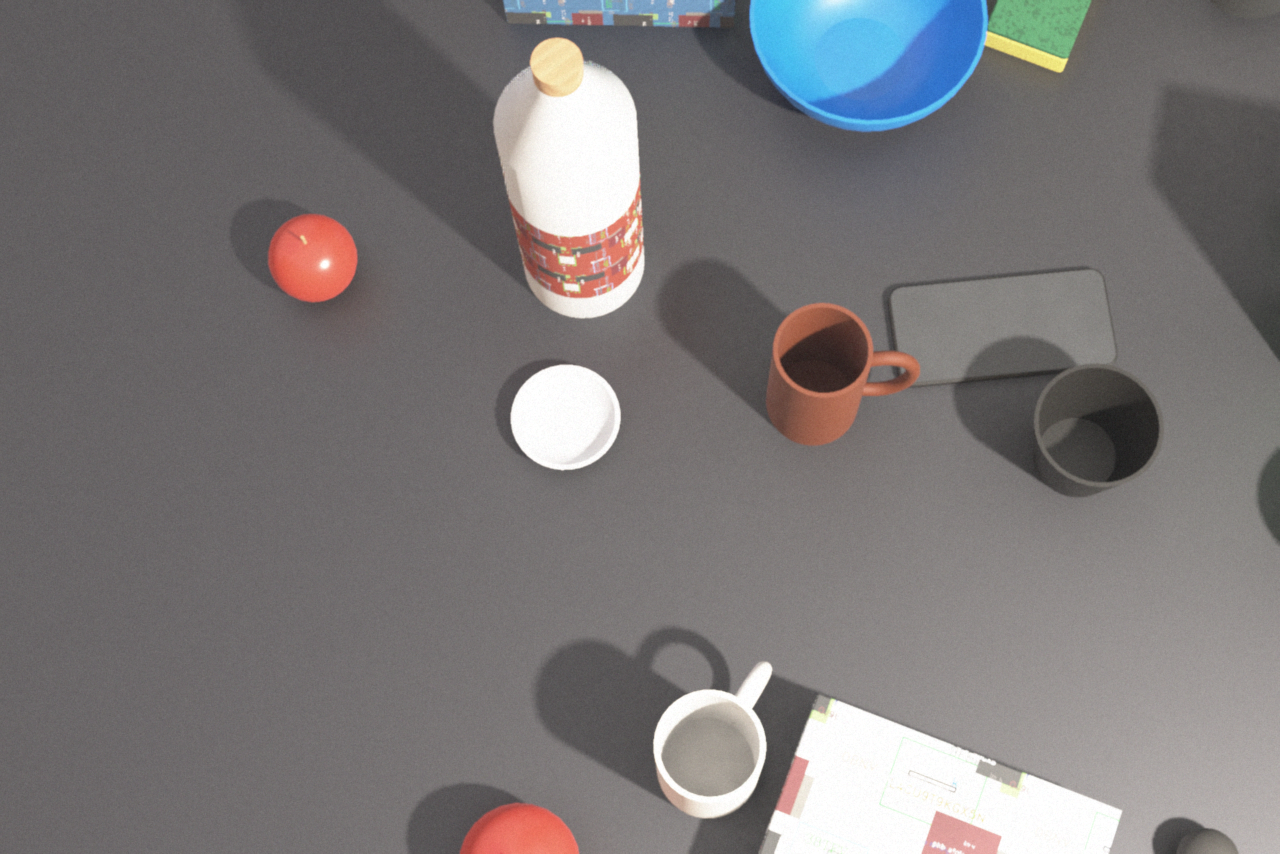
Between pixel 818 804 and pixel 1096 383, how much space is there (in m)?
0.345

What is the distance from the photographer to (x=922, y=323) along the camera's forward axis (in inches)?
53.25

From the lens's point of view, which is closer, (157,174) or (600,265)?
(600,265)

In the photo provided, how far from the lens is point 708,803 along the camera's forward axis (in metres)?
1.165

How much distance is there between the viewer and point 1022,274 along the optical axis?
1.363 metres

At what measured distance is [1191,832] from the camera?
48.52 inches

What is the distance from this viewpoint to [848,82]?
141.3 cm

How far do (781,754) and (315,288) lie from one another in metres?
0.460

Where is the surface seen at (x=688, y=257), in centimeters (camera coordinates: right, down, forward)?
(3.6, -12.4, 138.0)

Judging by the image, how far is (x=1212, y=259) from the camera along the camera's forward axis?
4.495ft

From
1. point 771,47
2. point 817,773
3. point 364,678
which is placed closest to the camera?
point 817,773

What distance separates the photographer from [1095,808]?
1203mm

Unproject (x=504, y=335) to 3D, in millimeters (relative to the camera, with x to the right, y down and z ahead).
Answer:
(-98, -66, 1366)

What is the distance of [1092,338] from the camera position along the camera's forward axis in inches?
53.01

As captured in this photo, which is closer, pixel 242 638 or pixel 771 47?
pixel 242 638

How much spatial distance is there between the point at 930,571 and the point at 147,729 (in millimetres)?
550

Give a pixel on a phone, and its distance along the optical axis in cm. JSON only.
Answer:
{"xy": [1003, 326], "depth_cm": 135.0}

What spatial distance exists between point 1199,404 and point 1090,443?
3.36 inches

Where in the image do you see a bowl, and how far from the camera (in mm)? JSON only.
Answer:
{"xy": [565, 417], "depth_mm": 1343}
